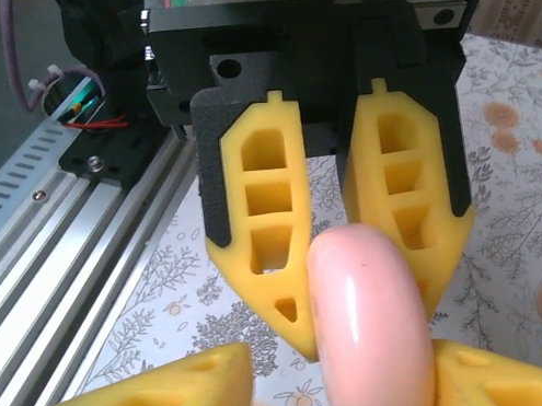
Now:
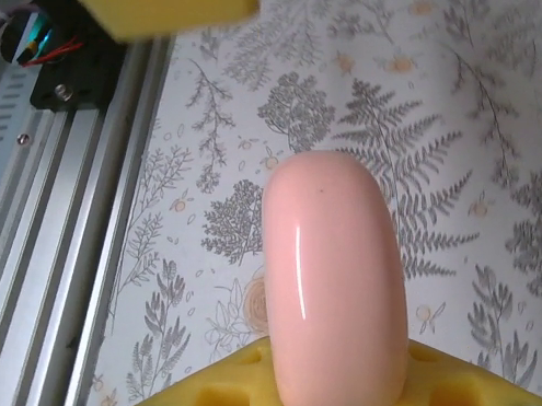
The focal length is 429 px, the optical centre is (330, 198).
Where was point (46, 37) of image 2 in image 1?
[90, 102]
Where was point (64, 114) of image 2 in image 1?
[86, 182]
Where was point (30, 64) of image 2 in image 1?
[69, 125]
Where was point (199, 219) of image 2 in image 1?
[190, 329]
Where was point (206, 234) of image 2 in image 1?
[193, 346]
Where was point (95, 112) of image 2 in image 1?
[118, 189]
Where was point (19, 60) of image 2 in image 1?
[60, 118]
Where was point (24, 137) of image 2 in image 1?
[41, 193]
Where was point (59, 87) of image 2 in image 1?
[93, 158]
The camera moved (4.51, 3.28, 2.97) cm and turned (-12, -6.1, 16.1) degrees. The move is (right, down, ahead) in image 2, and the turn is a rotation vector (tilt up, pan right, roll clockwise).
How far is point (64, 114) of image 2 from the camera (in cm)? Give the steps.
In image 1: (86, 182)
Lens distortion: small
Corrected for the turn = (86, 182) rotated by (12, 6.1, -16.1) degrees = (133, 155)
Disparity in x = 133 - 64 = 69 px
Pixels from centre = 133 - 330 = -197 px
Depth = (focal length · move right - pixels from centre · move ahead) / disparity = (429 · 4.51 - (-197) · 2.97) / 69 = (1934.79 - (-585.09)) / 69 = 2519.88 / 69 = 36.5 cm
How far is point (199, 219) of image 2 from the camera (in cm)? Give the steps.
In image 1: (190, 329)
Lens distortion: small
Corrected for the turn = (190, 329) rotated by (12, 6.1, -16.1) degrees = (270, 259)
Disparity in x = 270 - 199 = 71 px
Pixels from centre = 270 - 330 = -60 px
Depth = (focal length · move right - pixels from centre · move ahead) / disparity = (429 · 4.51 - (-60) · 2.97) / 71 = (1934.79 - (-178.2)) / 71 = 2112.99 / 71 = 29.8 cm
